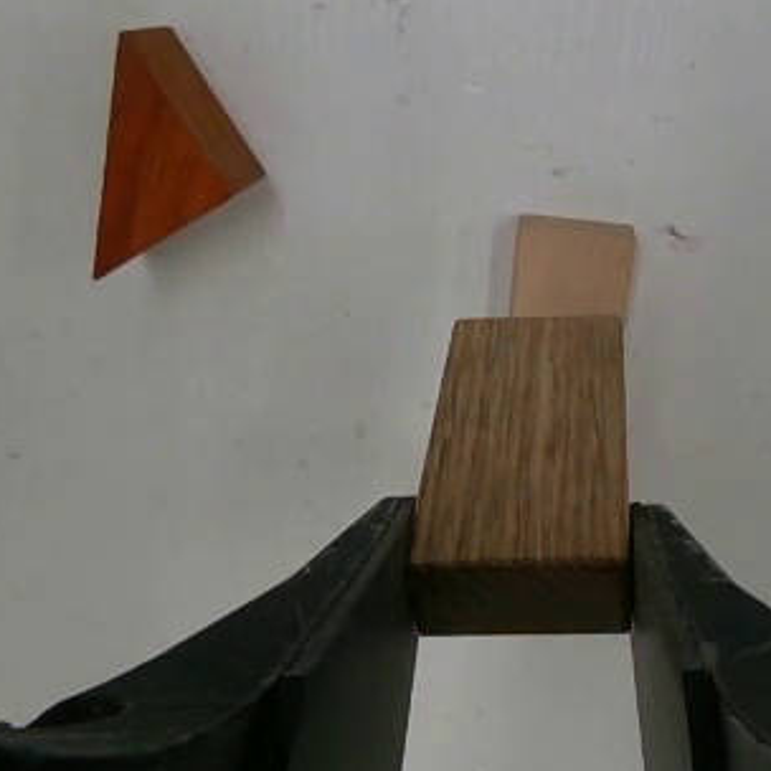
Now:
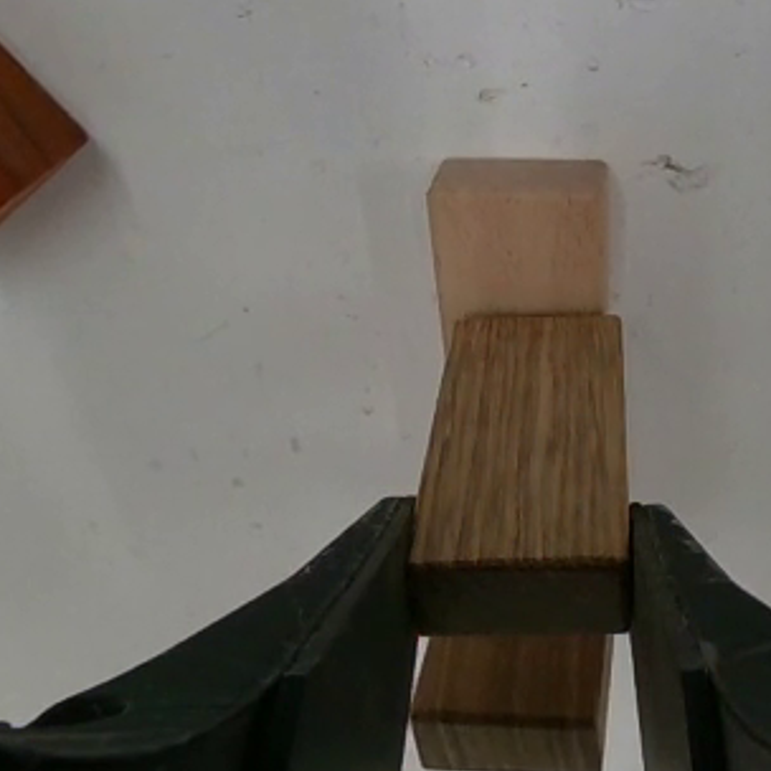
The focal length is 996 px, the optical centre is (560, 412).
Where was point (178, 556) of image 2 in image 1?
[233, 532]
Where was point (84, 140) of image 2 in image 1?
[262, 176]
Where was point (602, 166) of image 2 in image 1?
[630, 229]
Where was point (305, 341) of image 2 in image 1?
[389, 344]
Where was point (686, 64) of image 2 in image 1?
[691, 166]
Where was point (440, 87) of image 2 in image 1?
[527, 165]
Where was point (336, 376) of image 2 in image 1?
[407, 375]
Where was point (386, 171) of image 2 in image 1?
[479, 219]
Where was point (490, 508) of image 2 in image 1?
moved
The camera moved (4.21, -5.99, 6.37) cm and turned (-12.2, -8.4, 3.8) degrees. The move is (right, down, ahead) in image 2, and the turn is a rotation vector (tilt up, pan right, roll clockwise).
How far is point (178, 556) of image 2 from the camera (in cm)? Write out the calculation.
In image 1: (233, 532)
Lens distortion: small
With the camera's turn undone = (233, 532) rotated by (12.2, 8.4, -3.8) degrees = (391, 334)
Parallax in y = 334 - 556 = -222 px
Pixels from centre = 334 - 412 = -78 px
Depth = (focal length * move down - pixels from centre * move ahead) / parallax = (996 * (-5.99) - (-78) * 6.37) / (-222) = (-5966.04 - (-496.86)) / (-222) = -5469.18 / (-222) = 24.6 cm
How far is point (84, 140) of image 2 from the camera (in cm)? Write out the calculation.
In image 1: (262, 176)
Lens distortion: small
With the camera's turn undone = (262, 176) rotated by (12.2, 8.4, -3.8) degrees = (377, -34)
Parallax in x = 377 - 84 = 293 px
Pixels from centre = 377 - 560 = -183 px
Depth = (focal length * move right - pixels from centre * move ahead) / parallax = (996 * 4.21 - (-183) * 6.37) / 293 = (4193.16 - (-1165.71)) / 293 = 5358.87 / 293 = 18.3 cm
